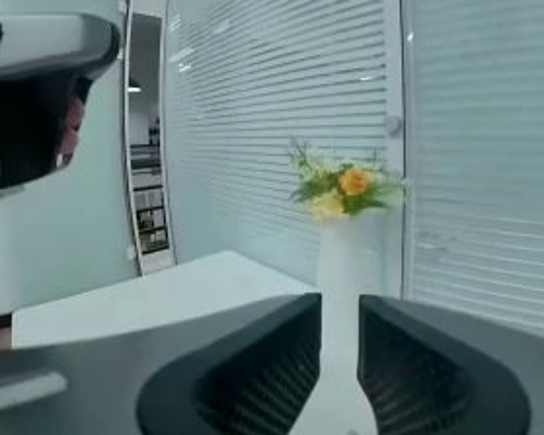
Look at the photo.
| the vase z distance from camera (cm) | 46.0 |
